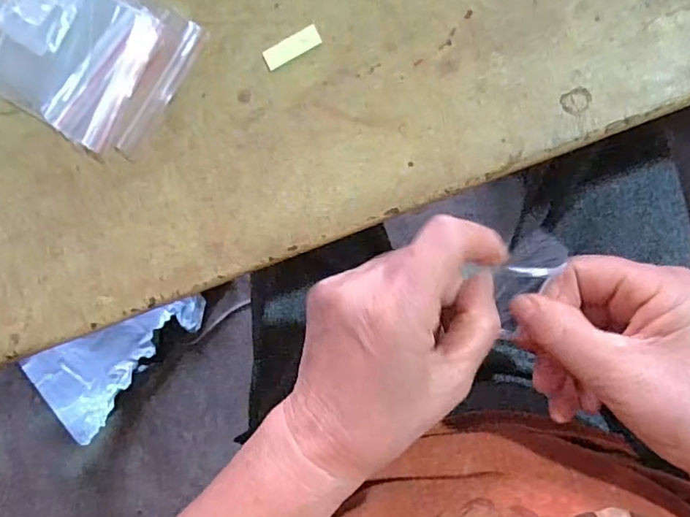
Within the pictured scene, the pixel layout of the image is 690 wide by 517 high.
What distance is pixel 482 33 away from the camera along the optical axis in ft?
0.78

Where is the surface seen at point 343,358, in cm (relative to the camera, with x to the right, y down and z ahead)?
(-0.1, 4.3, 22.3)

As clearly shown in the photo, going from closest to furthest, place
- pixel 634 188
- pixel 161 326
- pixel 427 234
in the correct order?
1. pixel 427 234
2. pixel 634 188
3. pixel 161 326

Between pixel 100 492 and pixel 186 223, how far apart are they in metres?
1.02

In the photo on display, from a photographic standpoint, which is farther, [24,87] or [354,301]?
[24,87]

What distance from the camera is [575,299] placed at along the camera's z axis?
0.24 metres

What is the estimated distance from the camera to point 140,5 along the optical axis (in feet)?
0.84

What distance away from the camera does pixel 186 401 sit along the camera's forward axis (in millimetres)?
1034

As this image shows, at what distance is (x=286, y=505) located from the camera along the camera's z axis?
0.23 meters

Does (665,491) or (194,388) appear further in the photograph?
(194,388)

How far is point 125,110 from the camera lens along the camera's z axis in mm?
260

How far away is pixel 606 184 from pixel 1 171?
16.94 inches

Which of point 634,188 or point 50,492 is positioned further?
point 50,492

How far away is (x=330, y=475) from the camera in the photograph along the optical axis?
234 mm

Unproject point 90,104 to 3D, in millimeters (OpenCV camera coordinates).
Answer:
(-127, -77, 262)

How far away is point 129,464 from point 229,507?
0.93m

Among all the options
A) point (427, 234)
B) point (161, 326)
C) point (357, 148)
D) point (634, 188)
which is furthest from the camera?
point (161, 326)

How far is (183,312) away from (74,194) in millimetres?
783

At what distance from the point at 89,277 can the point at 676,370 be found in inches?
10.64

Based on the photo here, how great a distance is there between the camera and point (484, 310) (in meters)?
0.24

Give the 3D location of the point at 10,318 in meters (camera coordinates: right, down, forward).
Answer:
(-0.172, 0.031, 0.269)

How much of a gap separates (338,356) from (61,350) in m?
0.99

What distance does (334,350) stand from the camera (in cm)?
22.7
